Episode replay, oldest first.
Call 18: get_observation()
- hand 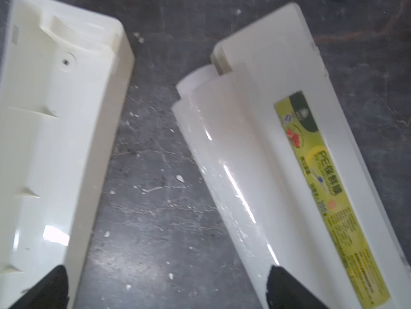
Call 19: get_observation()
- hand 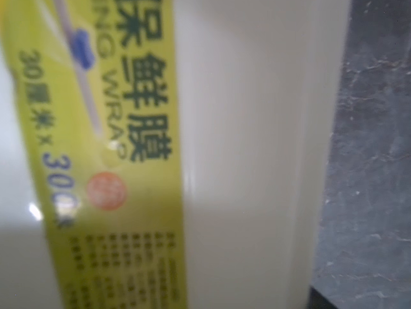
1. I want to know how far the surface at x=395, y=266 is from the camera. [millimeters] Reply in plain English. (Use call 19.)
225 millimeters from the camera.
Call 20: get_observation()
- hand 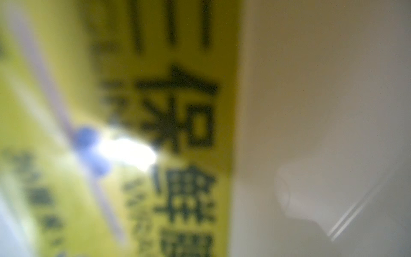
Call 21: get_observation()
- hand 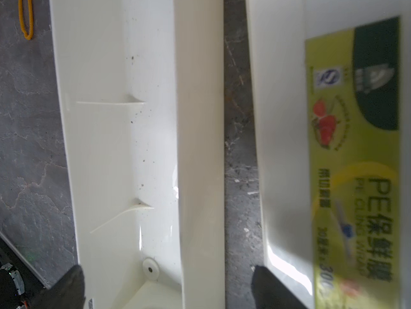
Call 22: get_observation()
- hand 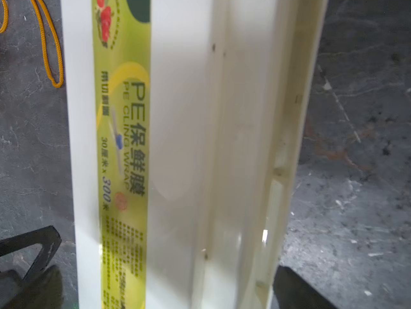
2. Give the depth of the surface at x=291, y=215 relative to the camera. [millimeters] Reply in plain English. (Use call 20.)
Roughly 47 millimeters.
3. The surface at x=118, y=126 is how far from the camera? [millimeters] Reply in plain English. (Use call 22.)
The camera is 83 millimeters from the surface at x=118, y=126.
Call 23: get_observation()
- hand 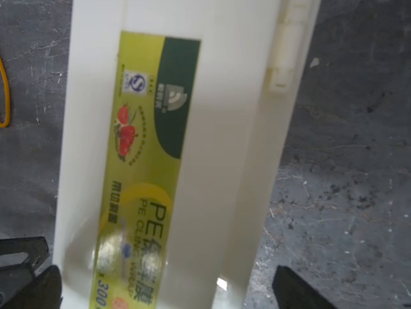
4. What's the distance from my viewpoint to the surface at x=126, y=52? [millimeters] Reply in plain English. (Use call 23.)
Estimated at 73 millimeters.
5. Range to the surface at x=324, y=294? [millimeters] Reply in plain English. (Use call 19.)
I'd say 217 millimeters.
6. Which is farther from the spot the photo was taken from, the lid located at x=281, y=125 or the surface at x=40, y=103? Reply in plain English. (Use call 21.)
The surface at x=40, y=103 is farther.
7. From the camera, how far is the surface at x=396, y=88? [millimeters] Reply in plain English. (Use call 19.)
The depth is 167 millimeters.
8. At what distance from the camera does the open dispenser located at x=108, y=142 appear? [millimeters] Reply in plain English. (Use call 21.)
Maybe 159 millimeters.
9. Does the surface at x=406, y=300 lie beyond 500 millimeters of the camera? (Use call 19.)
Nope
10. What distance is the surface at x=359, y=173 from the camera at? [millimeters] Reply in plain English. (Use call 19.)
Maybe 182 millimeters.
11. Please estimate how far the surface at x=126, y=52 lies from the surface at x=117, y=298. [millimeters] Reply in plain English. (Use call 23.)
Somewhere around 90 millimeters.
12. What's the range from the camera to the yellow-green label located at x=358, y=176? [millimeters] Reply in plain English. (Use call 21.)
It's 100 millimeters away.
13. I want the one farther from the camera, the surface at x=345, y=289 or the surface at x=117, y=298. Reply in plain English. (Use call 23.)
The surface at x=345, y=289 is the more distant one.
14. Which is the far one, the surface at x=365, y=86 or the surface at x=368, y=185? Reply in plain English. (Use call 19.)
Probably the surface at x=368, y=185.
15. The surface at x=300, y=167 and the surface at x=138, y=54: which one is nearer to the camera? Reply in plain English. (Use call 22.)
The surface at x=138, y=54, I think.
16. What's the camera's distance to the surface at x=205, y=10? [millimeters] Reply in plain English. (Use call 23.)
Somewhere near 71 millimeters.
